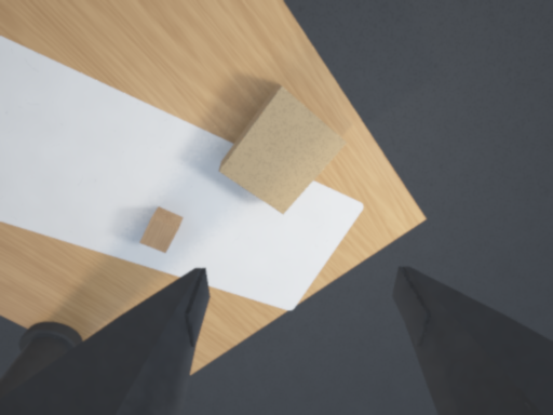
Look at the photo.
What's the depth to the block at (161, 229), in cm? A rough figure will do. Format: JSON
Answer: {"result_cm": 39}
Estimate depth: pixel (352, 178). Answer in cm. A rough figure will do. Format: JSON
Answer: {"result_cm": 41}
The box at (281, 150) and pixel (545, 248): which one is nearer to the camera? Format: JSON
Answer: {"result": "box at (281, 150)"}
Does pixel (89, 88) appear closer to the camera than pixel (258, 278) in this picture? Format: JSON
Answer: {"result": true}
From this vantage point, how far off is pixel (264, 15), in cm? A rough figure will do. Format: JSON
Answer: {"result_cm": 32}
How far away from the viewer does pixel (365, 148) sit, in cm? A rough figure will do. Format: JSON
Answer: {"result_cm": 39}
